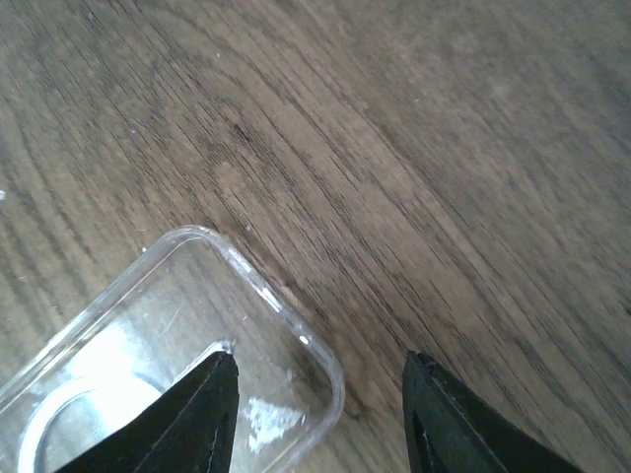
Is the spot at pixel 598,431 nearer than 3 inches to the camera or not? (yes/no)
No
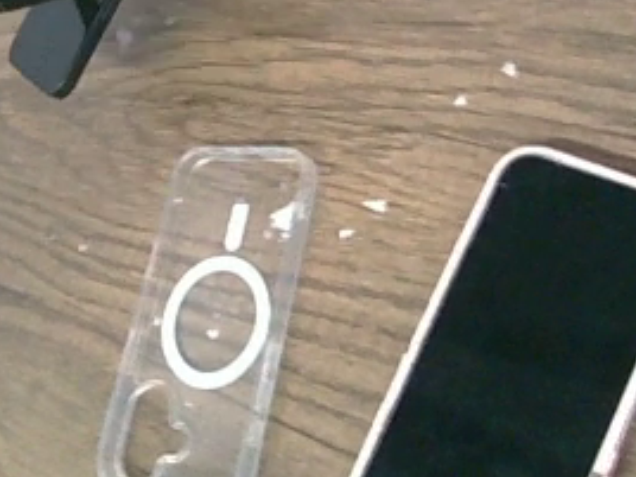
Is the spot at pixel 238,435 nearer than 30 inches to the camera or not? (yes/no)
Yes
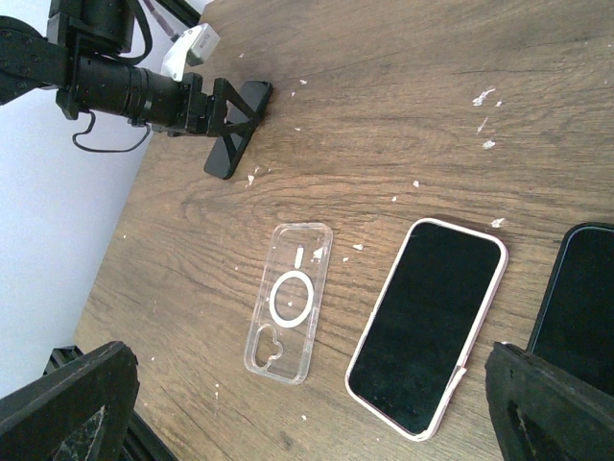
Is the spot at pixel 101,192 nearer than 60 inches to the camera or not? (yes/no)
Yes
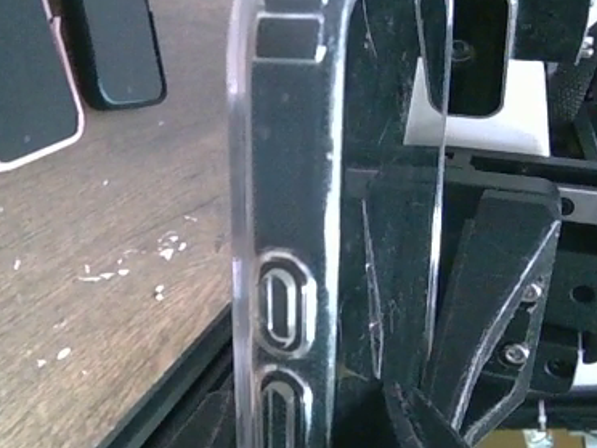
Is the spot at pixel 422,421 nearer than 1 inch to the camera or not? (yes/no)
No
